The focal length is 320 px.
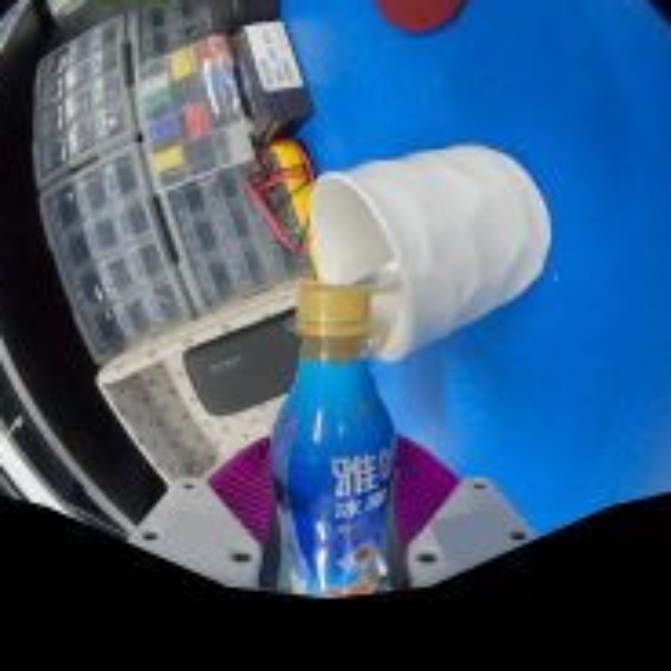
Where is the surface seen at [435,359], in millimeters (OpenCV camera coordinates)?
(93, 23, 285)

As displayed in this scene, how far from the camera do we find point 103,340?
14.68 inches

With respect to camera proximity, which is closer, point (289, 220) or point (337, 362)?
point (337, 362)

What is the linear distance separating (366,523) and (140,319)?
41.0 cm

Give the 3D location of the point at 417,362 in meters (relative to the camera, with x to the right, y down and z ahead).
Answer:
(0.085, 0.029, 0.324)

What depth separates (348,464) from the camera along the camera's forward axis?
0.102 meters

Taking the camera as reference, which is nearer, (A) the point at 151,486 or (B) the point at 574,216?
(B) the point at 574,216

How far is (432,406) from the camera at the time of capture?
1.083 feet

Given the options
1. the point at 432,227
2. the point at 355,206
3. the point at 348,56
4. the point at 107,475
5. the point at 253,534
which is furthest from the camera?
the point at 107,475

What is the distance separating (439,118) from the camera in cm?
15.1

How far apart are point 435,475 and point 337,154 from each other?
0.979 feet

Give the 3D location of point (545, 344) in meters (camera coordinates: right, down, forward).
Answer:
(0.122, 0.008, 0.157)

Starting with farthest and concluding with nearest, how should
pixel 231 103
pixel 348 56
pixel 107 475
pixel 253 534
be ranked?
pixel 107 475 → pixel 231 103 → pixel 348 56 → pixel 253 534

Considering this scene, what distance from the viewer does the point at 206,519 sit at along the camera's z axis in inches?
3.04

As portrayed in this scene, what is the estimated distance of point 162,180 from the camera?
0.313 m

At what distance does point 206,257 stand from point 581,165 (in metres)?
0.425

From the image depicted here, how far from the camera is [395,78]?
16.0 cm

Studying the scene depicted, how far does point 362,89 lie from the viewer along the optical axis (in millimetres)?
196

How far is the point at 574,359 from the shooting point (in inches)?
5.42

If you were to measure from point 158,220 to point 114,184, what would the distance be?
89 millimetres

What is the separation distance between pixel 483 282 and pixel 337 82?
0.236m

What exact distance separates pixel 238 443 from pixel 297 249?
1.090 feet

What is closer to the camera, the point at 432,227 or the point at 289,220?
the point at 432,227
